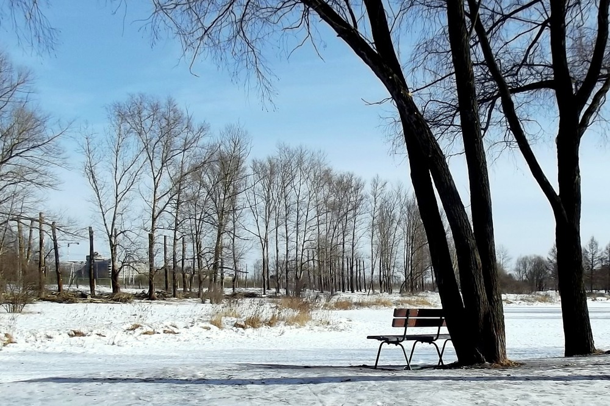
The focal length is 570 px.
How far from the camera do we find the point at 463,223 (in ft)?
24.5

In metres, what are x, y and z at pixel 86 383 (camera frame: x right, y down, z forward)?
(-2.33, 1.93, 6.09)

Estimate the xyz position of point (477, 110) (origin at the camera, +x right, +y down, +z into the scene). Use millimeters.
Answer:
(2418, -1301, 8016)

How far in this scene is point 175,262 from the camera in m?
39.1

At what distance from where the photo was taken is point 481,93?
1138 centimetres

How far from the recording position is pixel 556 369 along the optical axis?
266 inches

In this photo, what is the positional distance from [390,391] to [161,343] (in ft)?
35.6

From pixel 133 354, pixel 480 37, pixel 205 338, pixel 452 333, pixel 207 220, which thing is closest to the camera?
pixel 452 333

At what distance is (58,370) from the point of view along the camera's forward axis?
30.5 feet

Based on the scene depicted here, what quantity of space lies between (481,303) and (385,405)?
3098 millimetres

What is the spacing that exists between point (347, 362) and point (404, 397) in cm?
653

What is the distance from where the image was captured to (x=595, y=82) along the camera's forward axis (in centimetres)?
998

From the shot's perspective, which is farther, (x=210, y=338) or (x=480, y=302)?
(x=210, y=338)

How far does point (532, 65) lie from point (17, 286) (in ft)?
61.2

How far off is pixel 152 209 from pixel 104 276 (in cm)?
4592

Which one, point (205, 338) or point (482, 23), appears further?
point (205, 338)

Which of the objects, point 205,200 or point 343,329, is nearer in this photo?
point 343,329

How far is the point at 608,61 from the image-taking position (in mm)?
10391

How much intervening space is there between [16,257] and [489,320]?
70.6 feet

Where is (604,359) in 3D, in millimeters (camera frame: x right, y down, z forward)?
(4174, 2174, 7953)

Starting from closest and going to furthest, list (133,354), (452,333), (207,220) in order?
(452,333) → (133,354) → (207,220)

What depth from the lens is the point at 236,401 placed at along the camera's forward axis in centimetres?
500

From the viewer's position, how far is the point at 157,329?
16.2 m
